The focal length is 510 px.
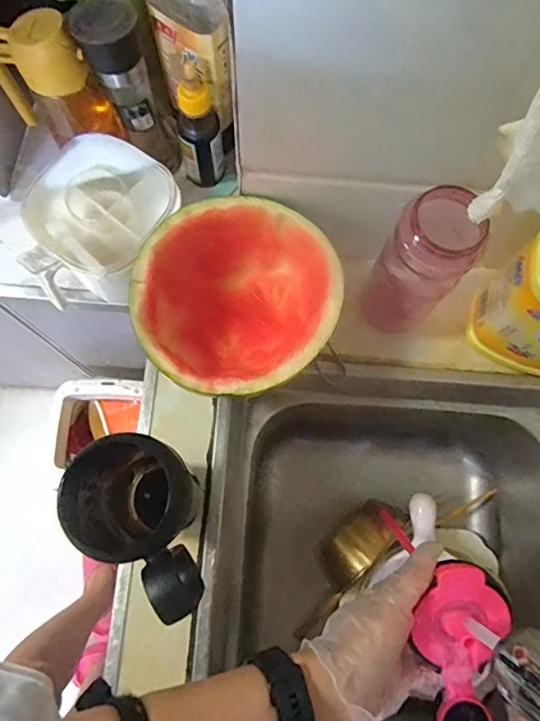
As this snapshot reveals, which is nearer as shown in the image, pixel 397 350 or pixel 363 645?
pixel 363 645

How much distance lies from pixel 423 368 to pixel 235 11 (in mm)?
390

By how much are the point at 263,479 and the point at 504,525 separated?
327 mm

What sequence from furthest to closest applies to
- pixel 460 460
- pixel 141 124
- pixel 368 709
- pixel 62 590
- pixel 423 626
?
1. pixel 62 590
2. pixel 460 460
3. pixel 141 124
4. pixel 423 626
5. pixel 368 709

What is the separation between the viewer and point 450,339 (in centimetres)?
58.1

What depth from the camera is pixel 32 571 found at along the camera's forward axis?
1265mm

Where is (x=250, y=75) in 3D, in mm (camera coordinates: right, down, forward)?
(-14, -201, 362)

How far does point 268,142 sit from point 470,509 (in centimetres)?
55.3

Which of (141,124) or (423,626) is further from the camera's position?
(141,124)

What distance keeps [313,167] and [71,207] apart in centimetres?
24.5

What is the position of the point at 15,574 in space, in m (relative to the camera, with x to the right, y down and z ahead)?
(-0.622, 0.522, 1.250)

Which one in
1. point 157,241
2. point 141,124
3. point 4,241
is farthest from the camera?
point 4,241

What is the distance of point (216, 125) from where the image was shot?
551mm

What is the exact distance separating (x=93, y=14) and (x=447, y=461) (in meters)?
0.67

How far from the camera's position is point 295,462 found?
746mm

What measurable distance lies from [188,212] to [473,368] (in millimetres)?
351

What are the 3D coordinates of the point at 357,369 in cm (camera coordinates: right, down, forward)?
(9.5, 0.9, 55.6)

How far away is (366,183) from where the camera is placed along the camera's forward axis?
1.532ft

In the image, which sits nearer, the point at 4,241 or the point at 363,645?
the point at 363,645

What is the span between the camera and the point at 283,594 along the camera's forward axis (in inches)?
27.07

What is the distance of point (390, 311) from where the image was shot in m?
0.55

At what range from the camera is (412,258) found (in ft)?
1.46

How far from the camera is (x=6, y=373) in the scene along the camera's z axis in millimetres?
1334
